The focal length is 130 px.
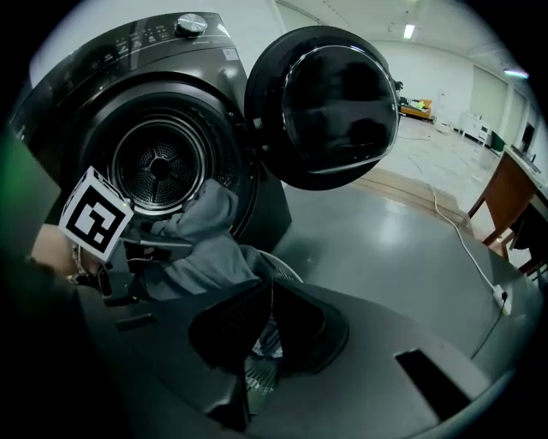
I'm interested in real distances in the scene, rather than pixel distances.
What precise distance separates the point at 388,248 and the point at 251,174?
614 millimetres

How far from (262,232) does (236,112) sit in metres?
0.399

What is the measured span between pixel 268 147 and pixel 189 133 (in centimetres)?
51.6

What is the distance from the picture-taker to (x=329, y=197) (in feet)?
2.357

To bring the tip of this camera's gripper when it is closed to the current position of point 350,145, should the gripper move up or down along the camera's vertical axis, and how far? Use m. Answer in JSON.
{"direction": "up", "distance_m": 0.247}

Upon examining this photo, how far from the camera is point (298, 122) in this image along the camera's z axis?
239 millimetres

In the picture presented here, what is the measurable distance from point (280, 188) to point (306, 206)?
287 millimetres

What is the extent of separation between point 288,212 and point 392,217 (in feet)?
1.760

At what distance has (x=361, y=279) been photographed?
40.0 centimetres

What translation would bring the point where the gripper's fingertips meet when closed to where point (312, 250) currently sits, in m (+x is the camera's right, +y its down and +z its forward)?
(0.180, 0.095, 0.436)

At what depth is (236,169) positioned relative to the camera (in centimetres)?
35.8

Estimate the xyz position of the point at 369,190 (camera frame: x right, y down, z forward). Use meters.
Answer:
(0.603, -0.164, 0.692)

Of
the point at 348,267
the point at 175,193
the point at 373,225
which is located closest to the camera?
the point at 348,267

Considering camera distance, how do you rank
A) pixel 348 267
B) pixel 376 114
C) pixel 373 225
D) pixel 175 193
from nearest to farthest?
pixel 376 114 < pixel 348 267 < pixel 373 225 < pixel 175 193

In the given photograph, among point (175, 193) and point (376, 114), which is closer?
point (376, 114)

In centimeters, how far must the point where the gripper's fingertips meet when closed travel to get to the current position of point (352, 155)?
37.0

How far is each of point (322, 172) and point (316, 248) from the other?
1.148 feet

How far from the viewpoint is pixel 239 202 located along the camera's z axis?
0.389 meters

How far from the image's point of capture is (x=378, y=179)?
844mm

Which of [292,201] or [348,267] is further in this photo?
[292,201]

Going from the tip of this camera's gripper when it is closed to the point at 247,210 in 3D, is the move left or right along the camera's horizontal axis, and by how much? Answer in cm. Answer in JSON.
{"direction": "left", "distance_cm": 7.9}

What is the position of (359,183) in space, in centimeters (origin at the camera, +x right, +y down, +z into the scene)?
(64.2, -25.4, 84.5)

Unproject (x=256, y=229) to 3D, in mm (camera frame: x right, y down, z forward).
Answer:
(-62, 45, 463)

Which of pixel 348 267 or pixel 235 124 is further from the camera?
pixel 348 267

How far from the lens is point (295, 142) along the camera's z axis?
0.262 m

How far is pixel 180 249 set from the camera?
6.62 inches

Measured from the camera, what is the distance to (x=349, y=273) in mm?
431
